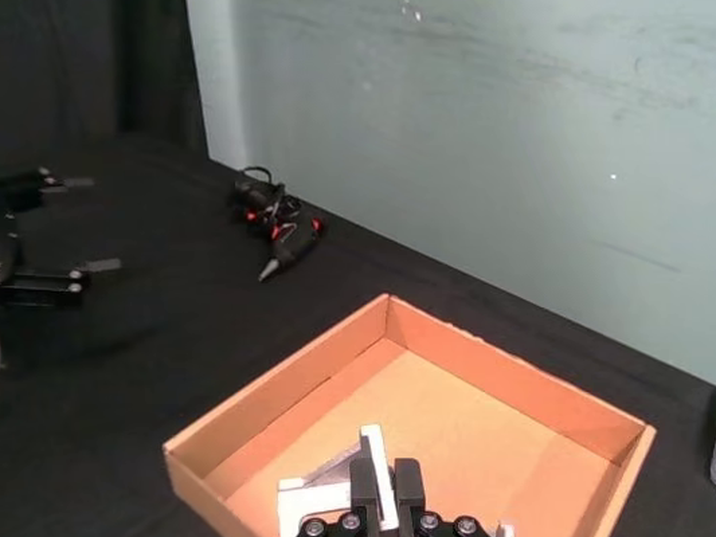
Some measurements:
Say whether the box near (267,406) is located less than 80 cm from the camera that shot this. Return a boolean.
true
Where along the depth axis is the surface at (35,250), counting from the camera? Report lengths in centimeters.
~50.8 cm
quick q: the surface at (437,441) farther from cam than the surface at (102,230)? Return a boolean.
false
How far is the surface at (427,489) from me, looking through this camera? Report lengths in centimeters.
~30.7 cm
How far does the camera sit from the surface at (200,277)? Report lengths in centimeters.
~48.5 cm
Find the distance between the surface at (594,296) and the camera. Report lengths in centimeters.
~73.9 cm
